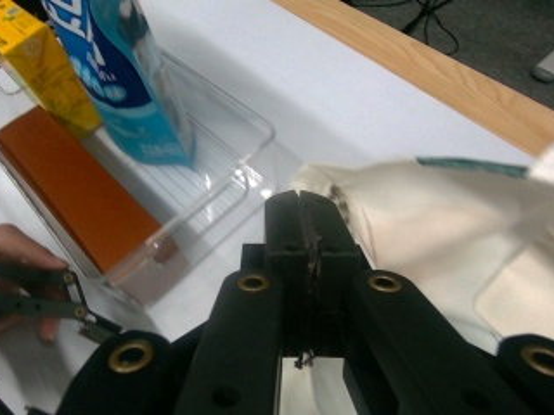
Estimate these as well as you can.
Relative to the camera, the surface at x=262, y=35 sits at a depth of 0.429 m.
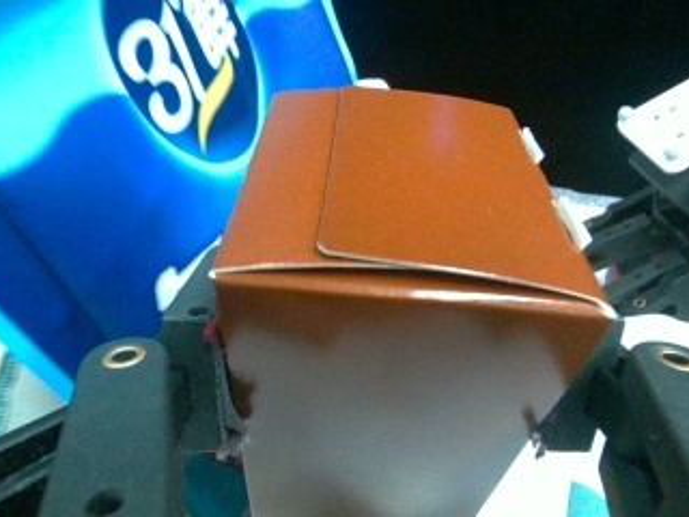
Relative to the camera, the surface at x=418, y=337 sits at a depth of 0.067 m.
